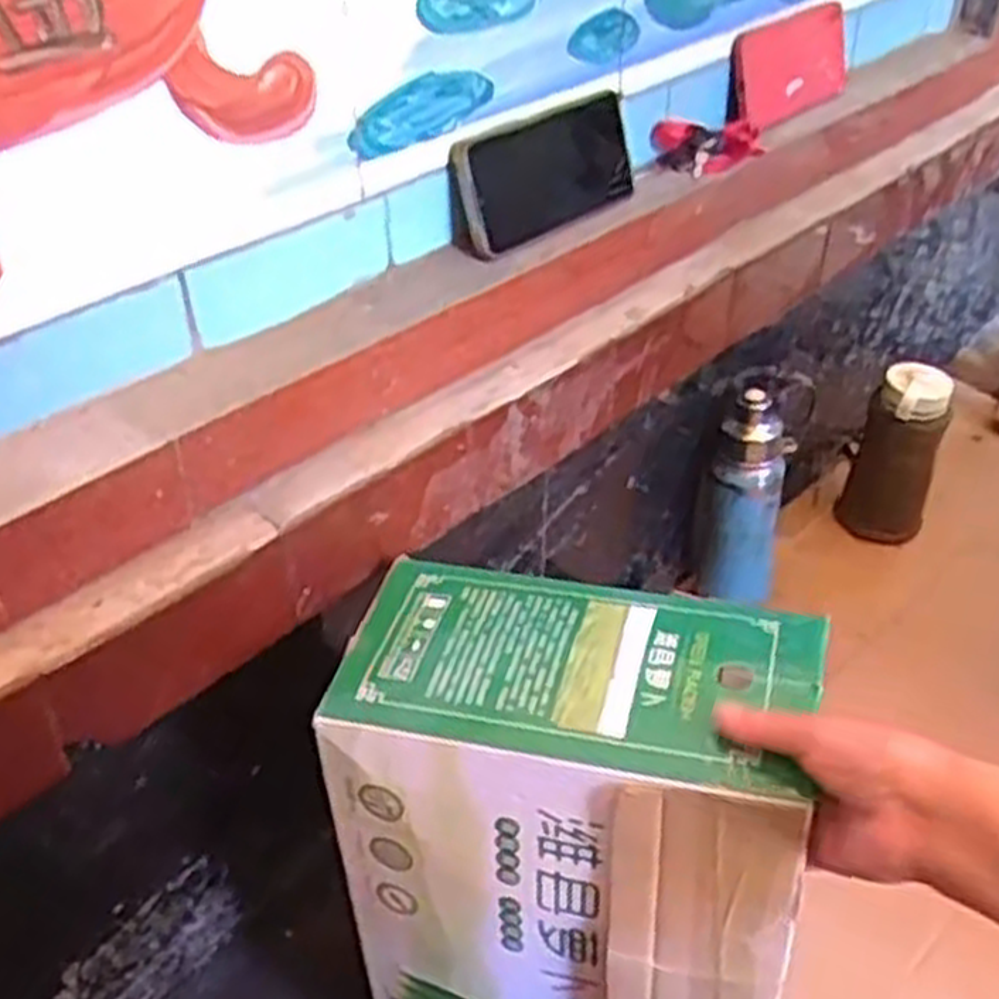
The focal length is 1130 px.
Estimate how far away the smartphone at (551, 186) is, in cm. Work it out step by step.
Edge pixels: (451, 209), (627, 146)
True span across the line of sight ≈ 12.9 cm
Apparent span = √((627 − 451)² + (209 − 146)²) = 187 px
Distance from the camera = focal length × true span ÷ apparent span = 1130 × 12.9 ÷ 187 = 78.0 cm
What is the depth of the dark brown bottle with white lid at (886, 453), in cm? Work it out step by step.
Edge pixels: (926, 364), (868, 540)
True span across the line of sight ≈ 20.7 cm
Apparent span = √((926 − 868)² + (540 − 364)²) = 185 px
Distance from the camera = focal length × true span ÷ apparent span = 1130 × 20.7 ÷ 185 = 126.4 cm
